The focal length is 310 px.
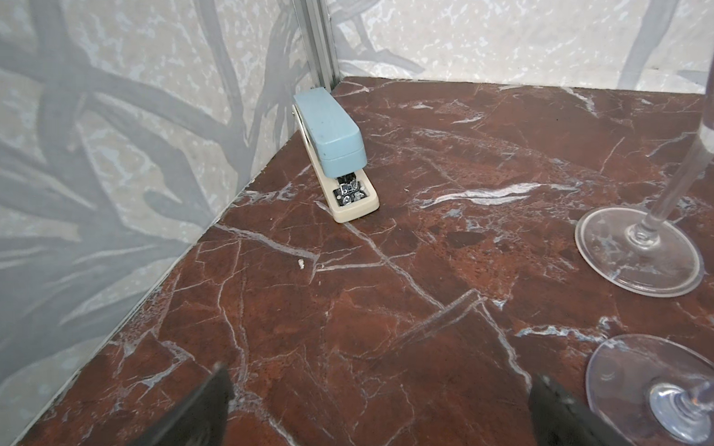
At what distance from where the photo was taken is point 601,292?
17.8 centimetres

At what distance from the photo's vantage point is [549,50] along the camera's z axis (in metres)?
0.349

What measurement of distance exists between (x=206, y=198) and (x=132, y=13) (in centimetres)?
16.1

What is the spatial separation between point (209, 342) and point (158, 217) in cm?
15.7

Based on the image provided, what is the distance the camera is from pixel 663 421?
0.132 metres

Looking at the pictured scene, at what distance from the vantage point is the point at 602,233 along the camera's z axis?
20.2 cm

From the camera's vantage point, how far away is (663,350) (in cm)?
15.1

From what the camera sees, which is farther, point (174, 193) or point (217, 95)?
point (217, 95)

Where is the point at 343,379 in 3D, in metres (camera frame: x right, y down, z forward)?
(-0.007, 0.082, 0.174)

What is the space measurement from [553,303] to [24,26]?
1.200ft

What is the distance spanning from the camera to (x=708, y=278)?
0.562ft

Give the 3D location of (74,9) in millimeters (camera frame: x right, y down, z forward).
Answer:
(-194, -139, 224)

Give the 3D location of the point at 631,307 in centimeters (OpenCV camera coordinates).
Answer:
(16.1, 4.6, 16.9)

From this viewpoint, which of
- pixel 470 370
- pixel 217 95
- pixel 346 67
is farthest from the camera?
pixel 346 67

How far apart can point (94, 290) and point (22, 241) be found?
0.060 metres

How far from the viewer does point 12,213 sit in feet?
0.717

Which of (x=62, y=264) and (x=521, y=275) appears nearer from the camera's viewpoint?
(x=521, y=275)

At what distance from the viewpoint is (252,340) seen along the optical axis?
20.0 cm

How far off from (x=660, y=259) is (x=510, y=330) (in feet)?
0.364

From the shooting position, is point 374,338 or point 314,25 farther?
point 314,25

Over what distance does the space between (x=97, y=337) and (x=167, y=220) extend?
0.105 meters

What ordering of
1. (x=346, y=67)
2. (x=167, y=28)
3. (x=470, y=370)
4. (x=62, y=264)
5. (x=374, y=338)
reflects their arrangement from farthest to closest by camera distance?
(x=346, y=67) > (x=167, y=28) > (x=62, y=264) > (x=374, y=338) > (x=470, y=370)

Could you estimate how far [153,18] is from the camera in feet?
0.880
